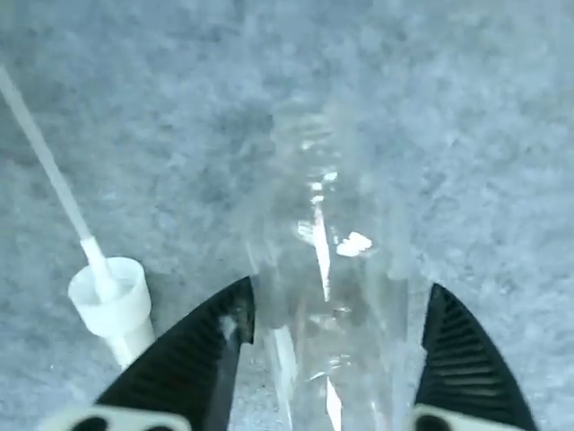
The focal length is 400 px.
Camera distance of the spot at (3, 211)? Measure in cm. Roughly 13.7 centimetres from the viewpoint.
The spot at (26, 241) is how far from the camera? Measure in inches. Maybe 5.6 inches.
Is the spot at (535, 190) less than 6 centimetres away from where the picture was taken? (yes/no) no
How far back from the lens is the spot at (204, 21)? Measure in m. It's 0.098 metres away.
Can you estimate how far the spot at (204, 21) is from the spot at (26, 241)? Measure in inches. Straight line: 4.1 inches.
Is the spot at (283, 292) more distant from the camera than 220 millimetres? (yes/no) no
